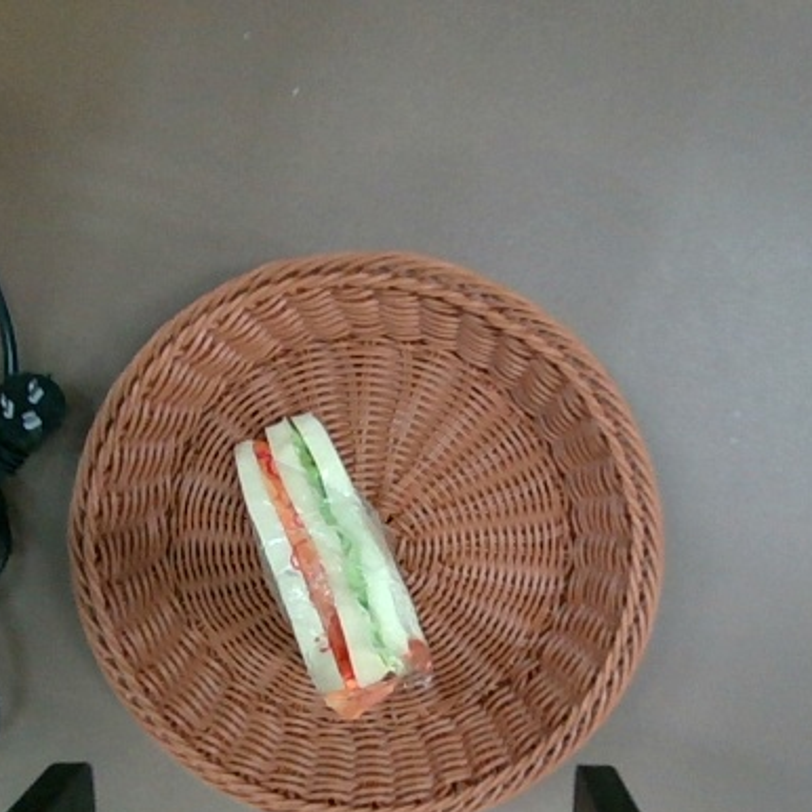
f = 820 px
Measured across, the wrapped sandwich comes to 5 cm.
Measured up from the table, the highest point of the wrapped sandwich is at 13 cm.
